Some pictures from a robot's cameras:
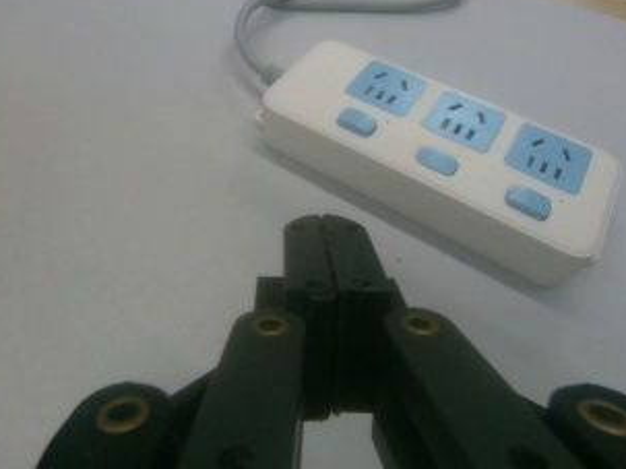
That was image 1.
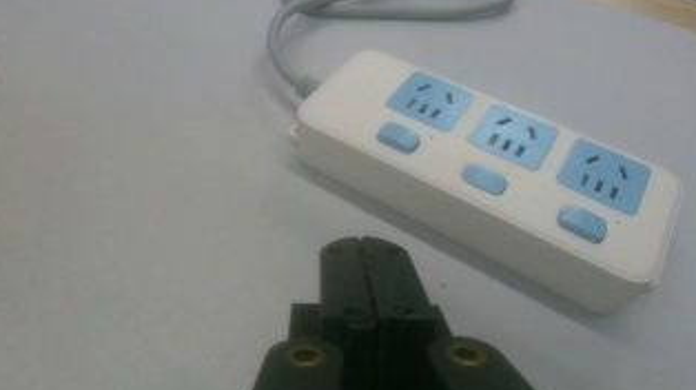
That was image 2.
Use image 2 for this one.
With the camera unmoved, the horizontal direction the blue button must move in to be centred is left.
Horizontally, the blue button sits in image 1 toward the right.
